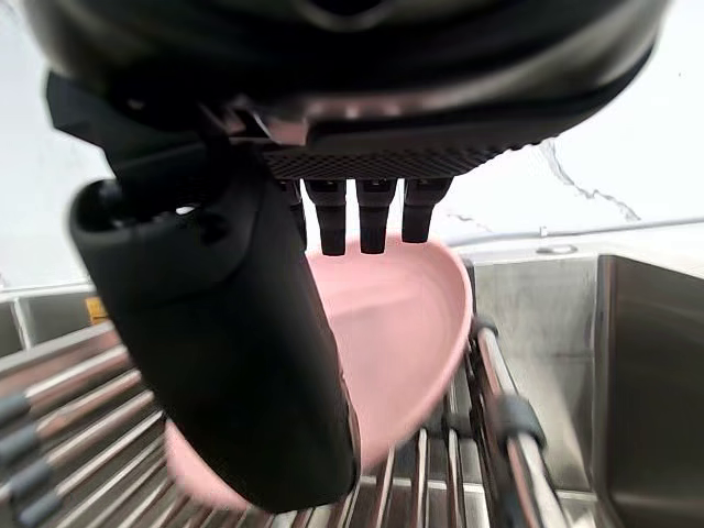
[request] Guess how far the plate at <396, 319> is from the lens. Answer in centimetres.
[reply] 21.2
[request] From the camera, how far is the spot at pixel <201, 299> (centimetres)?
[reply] 5.0
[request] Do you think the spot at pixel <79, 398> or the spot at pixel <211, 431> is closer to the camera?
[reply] spot at pixel <211, 431>
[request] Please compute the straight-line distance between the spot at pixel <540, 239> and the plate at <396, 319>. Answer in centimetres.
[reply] 23.7
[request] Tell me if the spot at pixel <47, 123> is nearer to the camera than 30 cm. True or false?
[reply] false
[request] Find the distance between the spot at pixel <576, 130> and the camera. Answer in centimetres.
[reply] 33.6
